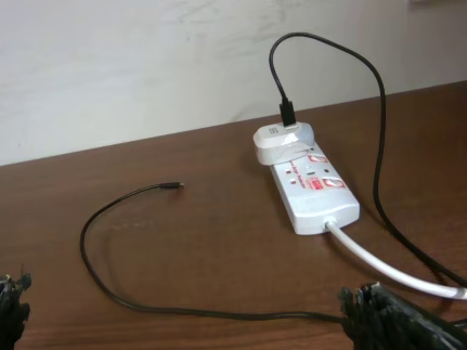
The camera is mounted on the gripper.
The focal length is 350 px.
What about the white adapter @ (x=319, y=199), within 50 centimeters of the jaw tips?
Yes.
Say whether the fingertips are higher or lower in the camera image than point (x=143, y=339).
Higher.
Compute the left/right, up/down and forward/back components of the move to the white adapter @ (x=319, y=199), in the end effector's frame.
Right: 12.8 centimeters, down: 10.4 centimeters, forward: 23.6 centimeters.
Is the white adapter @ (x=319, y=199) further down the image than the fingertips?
No.
